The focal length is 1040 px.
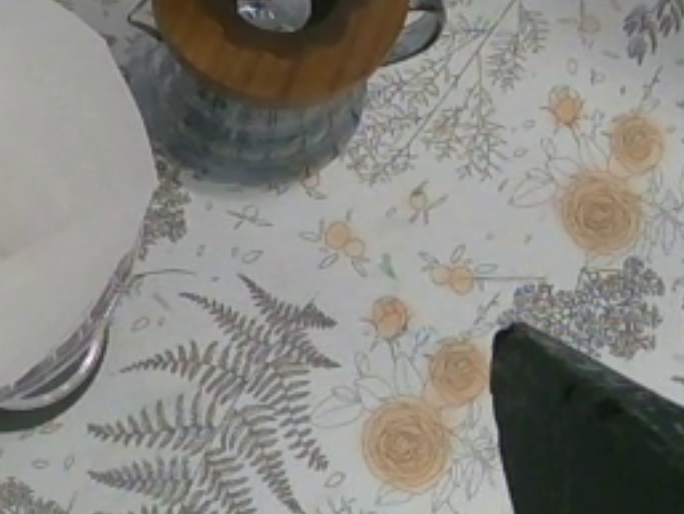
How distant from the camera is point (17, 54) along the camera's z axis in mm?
245

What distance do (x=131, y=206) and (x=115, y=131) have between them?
0.062ft

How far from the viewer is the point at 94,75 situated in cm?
24.5

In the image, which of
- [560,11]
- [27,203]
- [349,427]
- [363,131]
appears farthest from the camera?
[560,11]

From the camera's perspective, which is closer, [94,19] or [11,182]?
[11,182]

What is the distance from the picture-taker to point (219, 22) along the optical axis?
1.258 feet

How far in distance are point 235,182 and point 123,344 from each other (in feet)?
0.30

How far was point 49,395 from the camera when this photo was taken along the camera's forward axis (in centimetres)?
43.0

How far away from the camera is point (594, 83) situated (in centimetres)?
53.2

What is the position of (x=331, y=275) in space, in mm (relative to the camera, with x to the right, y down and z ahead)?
(-6, 8, 483)

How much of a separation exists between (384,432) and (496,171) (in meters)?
0.14

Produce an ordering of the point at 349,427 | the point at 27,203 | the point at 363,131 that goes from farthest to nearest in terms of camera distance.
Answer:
the point at 363,131 → the point at 349,427 → the point at 27,203

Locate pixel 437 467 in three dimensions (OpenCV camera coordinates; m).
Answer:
(0.041, 0.092, 0.473)

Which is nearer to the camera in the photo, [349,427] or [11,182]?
[11,182]

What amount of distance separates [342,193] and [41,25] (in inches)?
10.18

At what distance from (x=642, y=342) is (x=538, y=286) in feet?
0.18

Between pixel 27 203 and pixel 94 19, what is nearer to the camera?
pixel 27 203

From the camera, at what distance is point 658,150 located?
0.53 meters

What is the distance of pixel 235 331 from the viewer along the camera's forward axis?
0.47 meters

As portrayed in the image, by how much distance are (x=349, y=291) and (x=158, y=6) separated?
0.17 metres

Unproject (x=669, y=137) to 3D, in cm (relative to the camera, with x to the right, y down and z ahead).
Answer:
(15.9, -6.0, 53.3)

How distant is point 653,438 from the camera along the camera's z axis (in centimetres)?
10.4

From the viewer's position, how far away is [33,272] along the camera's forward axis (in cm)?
23.7
